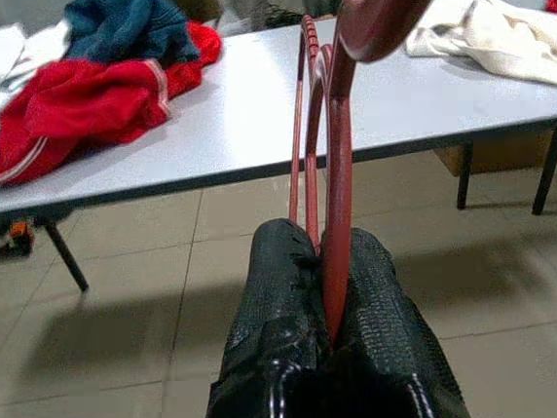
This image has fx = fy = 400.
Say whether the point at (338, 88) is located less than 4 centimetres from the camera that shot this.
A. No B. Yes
A.
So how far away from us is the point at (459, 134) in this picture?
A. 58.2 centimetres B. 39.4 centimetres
B.
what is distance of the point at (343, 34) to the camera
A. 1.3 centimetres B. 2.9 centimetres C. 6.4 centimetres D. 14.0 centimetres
C.
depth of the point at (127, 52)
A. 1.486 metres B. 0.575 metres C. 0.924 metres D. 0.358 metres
B.
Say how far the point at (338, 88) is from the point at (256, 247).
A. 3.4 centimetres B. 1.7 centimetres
A.
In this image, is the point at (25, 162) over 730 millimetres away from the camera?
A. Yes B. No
B.
